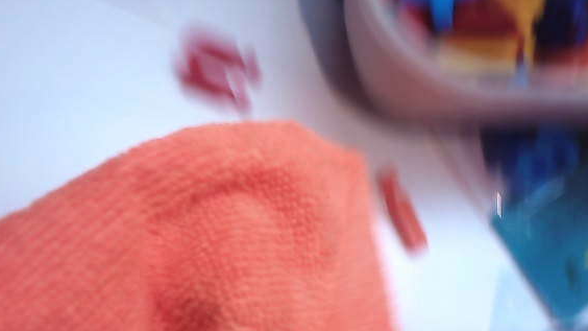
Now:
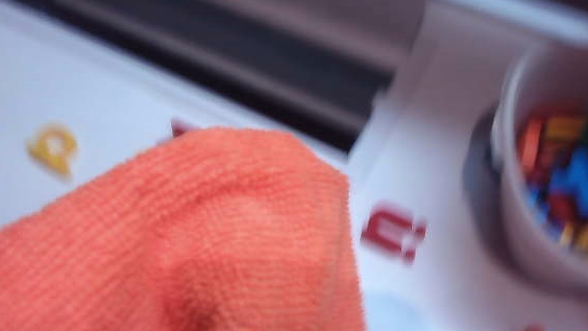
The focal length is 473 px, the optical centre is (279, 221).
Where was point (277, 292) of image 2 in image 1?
moved
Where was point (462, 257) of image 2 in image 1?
[307, 99]
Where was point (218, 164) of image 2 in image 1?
moved
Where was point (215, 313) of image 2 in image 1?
moved
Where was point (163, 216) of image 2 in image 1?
moved
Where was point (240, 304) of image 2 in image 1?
moved
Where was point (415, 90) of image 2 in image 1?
out of view
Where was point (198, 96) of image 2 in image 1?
out of view
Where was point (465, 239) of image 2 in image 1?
[309, 77]
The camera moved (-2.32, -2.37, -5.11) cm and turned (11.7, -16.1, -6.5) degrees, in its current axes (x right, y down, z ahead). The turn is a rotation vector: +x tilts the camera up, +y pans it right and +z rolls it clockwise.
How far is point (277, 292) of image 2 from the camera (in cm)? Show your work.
Same point in image 1: it moved, so can't triangulate
Depth ≈ 9.5 cm
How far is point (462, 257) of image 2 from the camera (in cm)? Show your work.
Same point in image 1: (307, 99)
Lens distortion: small
Without the rotation = (307, 99) rotated by (-11.7, 16.1, 6.5) degrees = (452, 206)
Disparity in y = 206 - 257 = -51 px
Pixels from centre = 206 - 221 = -15 px
Depth = (focal length * move down - pixels from centre * move ahead) / disparity = (473 * (-2.37) - (-15) * (-5.11)) / (-51) = (-1121.01 - 76.65) / (-51) = -1197.66 / (-51) = 23.5 cm
